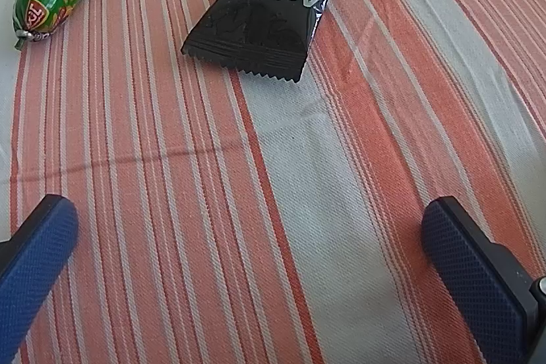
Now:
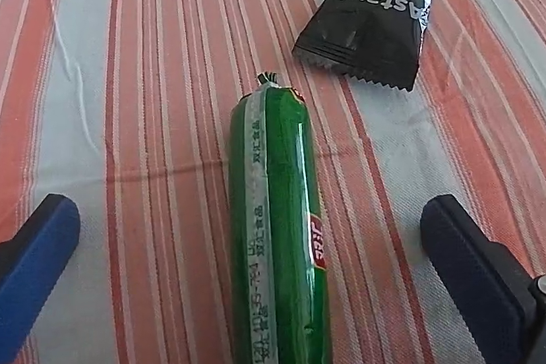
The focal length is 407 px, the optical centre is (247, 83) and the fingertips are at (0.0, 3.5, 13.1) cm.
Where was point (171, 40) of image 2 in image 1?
[75, 46]
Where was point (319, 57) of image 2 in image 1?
[208, 52]
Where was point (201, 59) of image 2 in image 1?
[99, 62]
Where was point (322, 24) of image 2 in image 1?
[213, 19]
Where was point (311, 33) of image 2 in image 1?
[201, 30]
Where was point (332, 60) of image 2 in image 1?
[220, 55]
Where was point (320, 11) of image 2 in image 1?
[213, 7]
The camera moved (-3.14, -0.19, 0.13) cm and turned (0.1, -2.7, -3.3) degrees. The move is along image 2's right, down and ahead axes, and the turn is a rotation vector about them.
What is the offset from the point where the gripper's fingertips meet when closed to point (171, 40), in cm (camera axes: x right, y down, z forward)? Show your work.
In image 1: (75, 46)
Lens distortion: too large to triangulate
Depth by eye ≈ 15.1 cm
Right of the camera = (x - centre x) × depth / focal length = (171 - 247) × 15.1 / 407 = -2.8 cm
Down from the camera = (y - centre y) × depth / focal length = (40 - 83) × 15.1 / 407 = -1.6 cm
Offset = (right, down, depth) - fingertips = (-2.8, -1.6, 15.1) - (0.0, 3.5, 13.1) = (-2.8, -5.1, 2.0) cm
Would closing now pinch that exact spot? no
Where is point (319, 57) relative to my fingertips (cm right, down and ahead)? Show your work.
In image 1: (208, 52)
Lens distortion: small
With the camera's turn undone = (208, 52) rotated by (-0.1, 2.7, 3.3) degrees = (229, 51)
Parallax in x = 229 - 319 = -90 px
Pixels from centre = 229 - 247 = -18 px
Depth = (focal length × move right - pixels from centre × move ahead) / parallax = (407 × (-3.14) - (-18) × 0.13) / (-90) = (-1277.98 - (-2.34)) / (-90) = -1275.64 / (-90) = 14.2 cm
Right of the camera = (x - centre x) × depth / focal length = (319 - 247) × 14.2 / 407 = 2.5 cm
Down from the camera = (y - centre y) × depth / focal length = (57 - 83) × 14.2 / 407 = -0.9 cm
Offset = (right, down, depth) - fingertips = (2.5, -0.9, 14.2) - (0.0, 3.5, 13.1) = (2.5, -4.4, 1.1) cm
Would closing now pinch that exact spot? no
